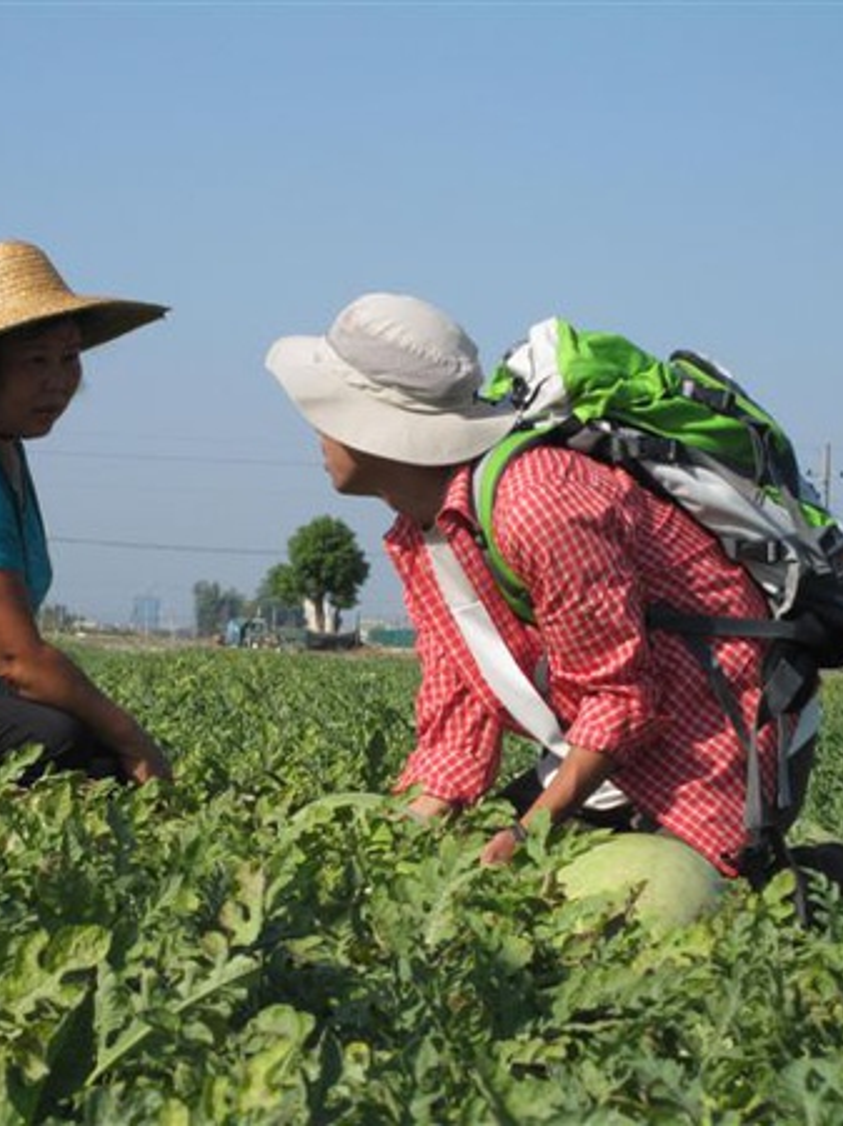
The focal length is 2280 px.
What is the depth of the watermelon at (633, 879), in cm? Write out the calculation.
Edges: (575, 856), (718, 905)
Real size ≈ 27.4 cm
Apparent size = √((718 - 575)² + (905 - 856)²) = 151 px
Depth = focal length · real size / apparent size = 2280 · 27.4 / 151 = 413.7 cm
